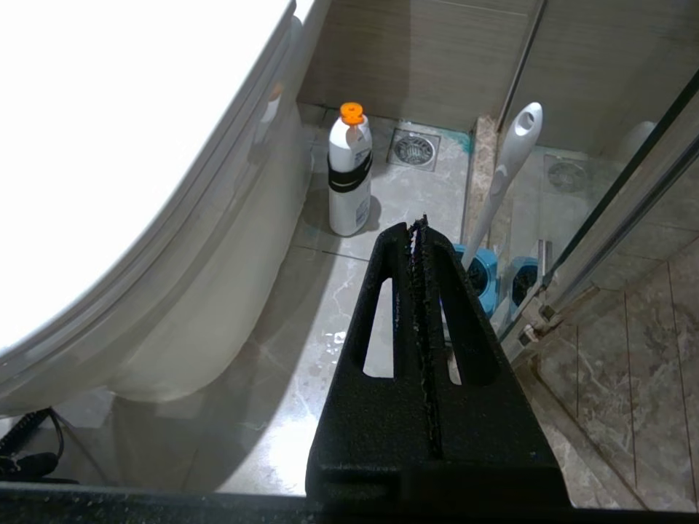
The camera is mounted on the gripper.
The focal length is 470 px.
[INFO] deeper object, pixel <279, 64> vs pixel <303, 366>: Pixel <303, 366>.
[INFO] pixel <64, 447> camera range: 65.1 centimeters.
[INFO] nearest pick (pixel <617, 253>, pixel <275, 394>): Pixel <617, 253>.
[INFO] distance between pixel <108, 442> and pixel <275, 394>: 23.8 centimeters.
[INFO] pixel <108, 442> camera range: 65.7 centimeters.
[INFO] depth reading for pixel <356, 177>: 70.6 centimeters.
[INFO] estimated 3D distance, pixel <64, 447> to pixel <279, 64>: 58.8 centimeters.
